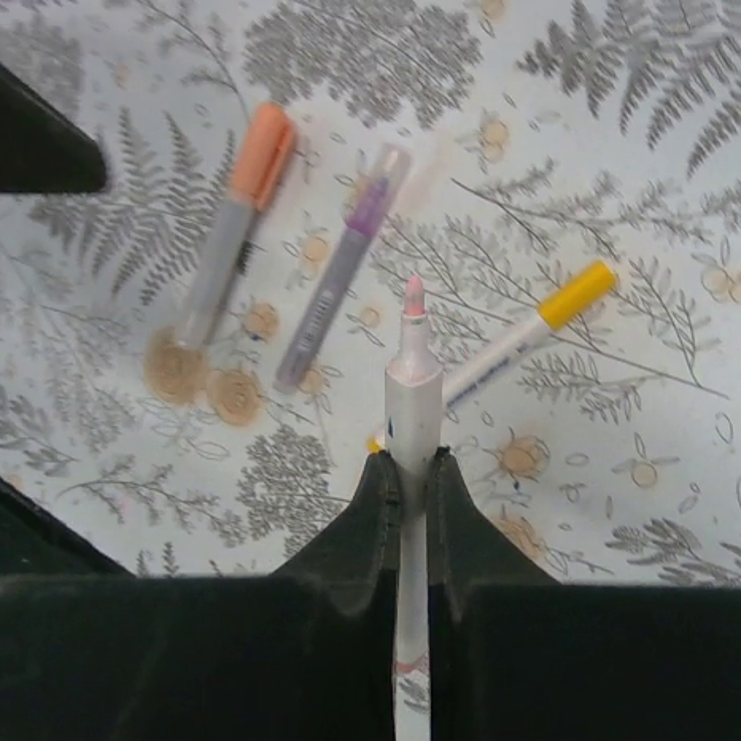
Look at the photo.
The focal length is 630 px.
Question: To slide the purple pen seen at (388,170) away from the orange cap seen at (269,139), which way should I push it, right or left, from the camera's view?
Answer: Right.

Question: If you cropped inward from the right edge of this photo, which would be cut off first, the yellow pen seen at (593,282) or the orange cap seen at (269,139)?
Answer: The yellow pen.

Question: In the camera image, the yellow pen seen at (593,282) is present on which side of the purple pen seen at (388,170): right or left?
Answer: Right.

